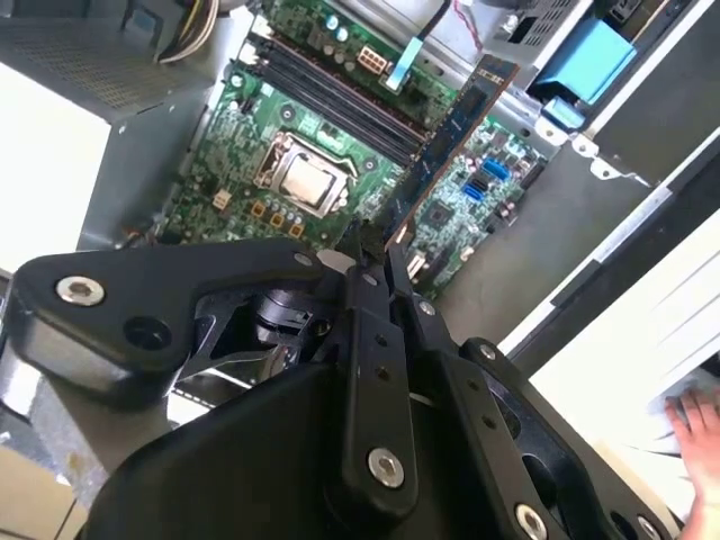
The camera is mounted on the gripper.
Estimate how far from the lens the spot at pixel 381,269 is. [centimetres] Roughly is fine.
about 14 cm
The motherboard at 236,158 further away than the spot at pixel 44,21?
yep
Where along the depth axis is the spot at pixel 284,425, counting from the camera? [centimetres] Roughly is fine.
about 7 cm
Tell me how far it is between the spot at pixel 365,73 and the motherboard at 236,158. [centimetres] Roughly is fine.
about 12 cm
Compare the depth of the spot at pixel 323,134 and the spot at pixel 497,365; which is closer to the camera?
the spot at pixel 497,365
